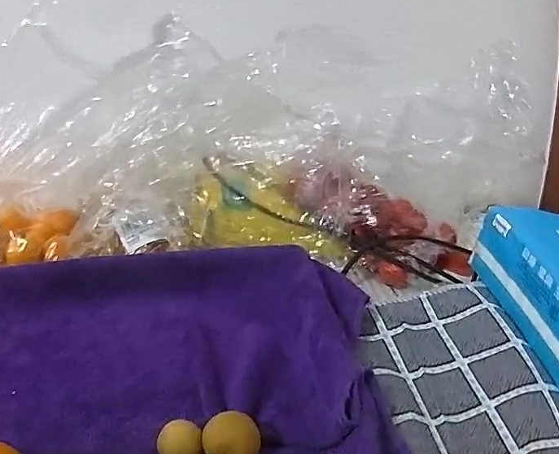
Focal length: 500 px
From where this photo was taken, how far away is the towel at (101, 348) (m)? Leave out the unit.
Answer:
0.309
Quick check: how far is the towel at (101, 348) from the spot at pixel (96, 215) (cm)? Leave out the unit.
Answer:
13.7
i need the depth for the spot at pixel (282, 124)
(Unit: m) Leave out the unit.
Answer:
0.381
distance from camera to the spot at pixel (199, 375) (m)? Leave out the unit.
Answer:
0.286
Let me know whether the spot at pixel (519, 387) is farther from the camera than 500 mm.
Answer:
no
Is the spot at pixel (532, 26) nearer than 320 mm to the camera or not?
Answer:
no
